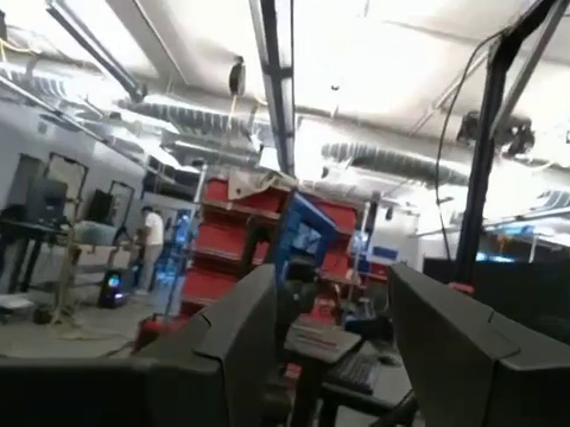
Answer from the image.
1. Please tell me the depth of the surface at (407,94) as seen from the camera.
12.5 feet
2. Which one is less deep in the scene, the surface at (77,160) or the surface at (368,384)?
the surface at (368,384)
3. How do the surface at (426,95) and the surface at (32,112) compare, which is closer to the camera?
the surface at (426,95)
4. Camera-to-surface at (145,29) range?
12.4 feet
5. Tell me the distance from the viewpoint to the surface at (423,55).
10.6 feet
